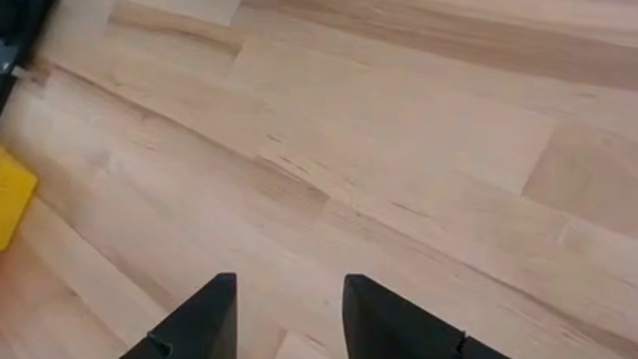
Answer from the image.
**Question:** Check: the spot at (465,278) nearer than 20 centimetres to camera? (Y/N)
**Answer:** N.

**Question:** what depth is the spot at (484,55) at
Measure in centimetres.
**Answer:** 31.9

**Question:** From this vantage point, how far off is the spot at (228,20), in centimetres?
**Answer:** 43.0

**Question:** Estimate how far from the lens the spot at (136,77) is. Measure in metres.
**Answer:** 0.469

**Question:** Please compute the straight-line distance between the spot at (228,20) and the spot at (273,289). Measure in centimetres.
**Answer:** 23.7

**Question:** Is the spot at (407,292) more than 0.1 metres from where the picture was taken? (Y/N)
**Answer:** Y.

